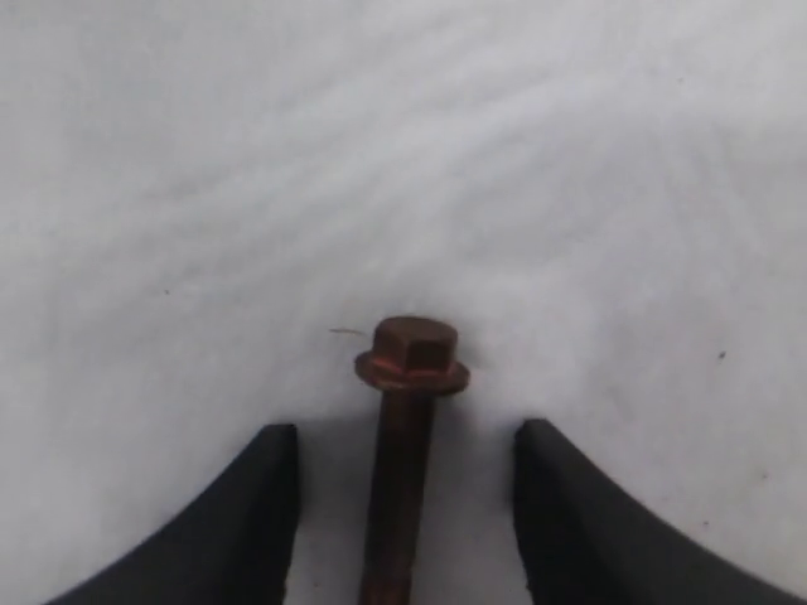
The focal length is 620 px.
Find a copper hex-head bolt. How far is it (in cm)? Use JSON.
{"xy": [410, 364], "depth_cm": 10.1}
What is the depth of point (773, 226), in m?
0.112
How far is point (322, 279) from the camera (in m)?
0.109
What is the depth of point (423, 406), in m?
0.107
